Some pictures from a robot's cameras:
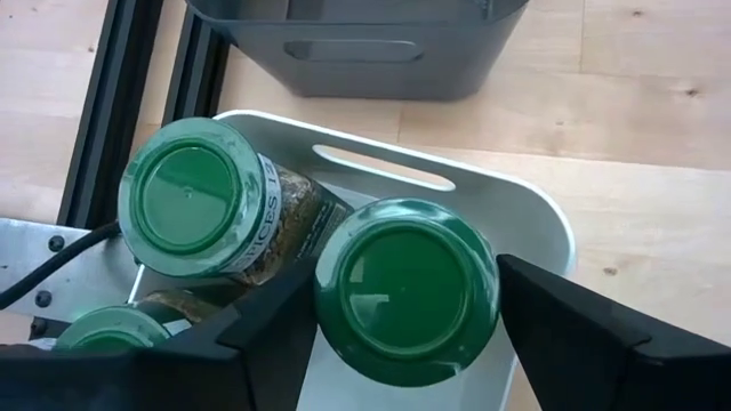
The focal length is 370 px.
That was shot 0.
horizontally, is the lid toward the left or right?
Left.
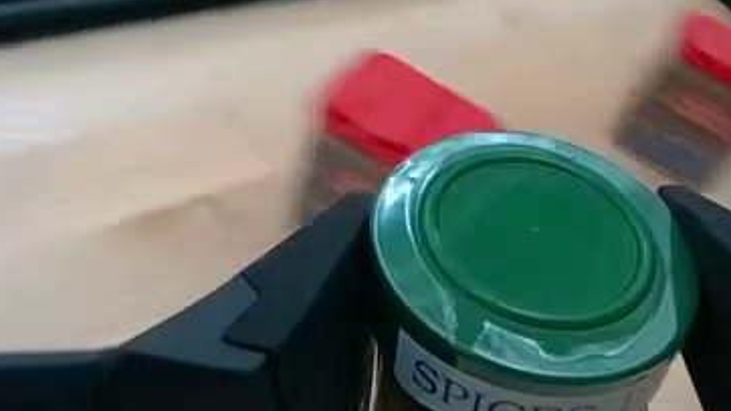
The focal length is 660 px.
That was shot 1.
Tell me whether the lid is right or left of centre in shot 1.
Right.
